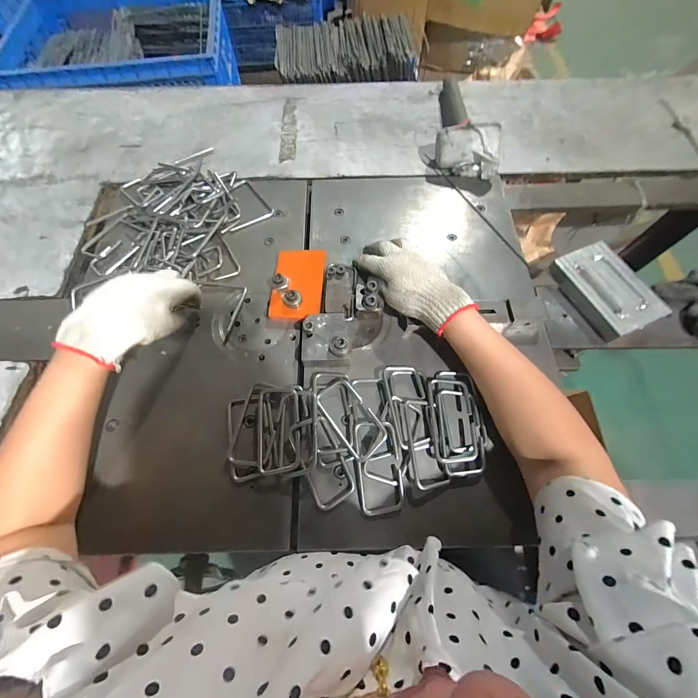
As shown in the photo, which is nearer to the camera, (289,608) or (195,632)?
(195,632)

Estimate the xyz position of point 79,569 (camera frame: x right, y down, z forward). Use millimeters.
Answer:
(-246, 201, 280)

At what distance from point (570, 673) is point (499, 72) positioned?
1412 mm

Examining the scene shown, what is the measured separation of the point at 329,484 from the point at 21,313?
0.537 meters

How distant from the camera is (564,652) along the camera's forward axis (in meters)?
0.206

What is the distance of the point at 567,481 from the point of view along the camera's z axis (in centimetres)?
30.2

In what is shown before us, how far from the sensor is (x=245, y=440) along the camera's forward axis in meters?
0.400

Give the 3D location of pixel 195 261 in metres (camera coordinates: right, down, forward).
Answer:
(-0.241, -0.137, 0.481)

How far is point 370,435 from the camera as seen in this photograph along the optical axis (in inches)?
15.47

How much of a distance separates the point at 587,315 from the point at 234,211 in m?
0.596

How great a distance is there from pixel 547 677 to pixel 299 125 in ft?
2.809

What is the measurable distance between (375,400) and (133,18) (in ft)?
6.929

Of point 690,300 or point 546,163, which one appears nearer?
point 690,300

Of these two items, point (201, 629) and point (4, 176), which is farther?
point (4, 176)

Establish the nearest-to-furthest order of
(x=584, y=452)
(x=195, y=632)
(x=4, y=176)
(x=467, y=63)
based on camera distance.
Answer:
(x=195, y=632) → (x=584, y=452) → (x=4, y=176) → (x=467, y=63)

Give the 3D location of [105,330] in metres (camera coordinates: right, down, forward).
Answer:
(-0.255, -0.020, 0.322)

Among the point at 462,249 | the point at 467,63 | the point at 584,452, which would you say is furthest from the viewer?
the point at 467,63

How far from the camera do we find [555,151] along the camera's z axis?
2.064 feet

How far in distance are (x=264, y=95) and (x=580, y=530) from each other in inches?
36.63

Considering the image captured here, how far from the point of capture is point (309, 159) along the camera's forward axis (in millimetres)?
612

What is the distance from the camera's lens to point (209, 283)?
1.596 ft

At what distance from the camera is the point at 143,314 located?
343mm

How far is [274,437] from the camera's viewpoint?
393 millimetres
